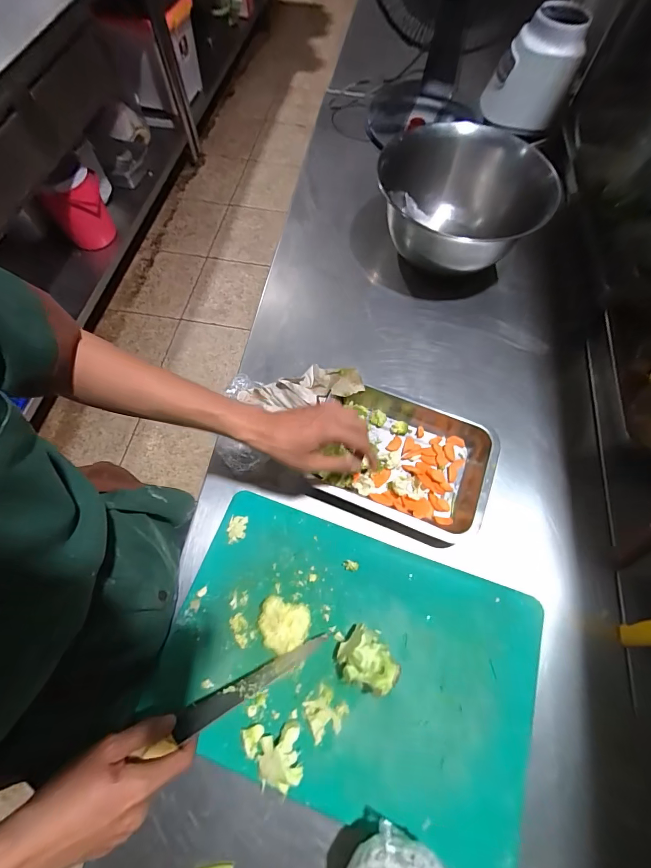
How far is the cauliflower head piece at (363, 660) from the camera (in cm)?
43.7
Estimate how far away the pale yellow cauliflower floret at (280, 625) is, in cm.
46.0
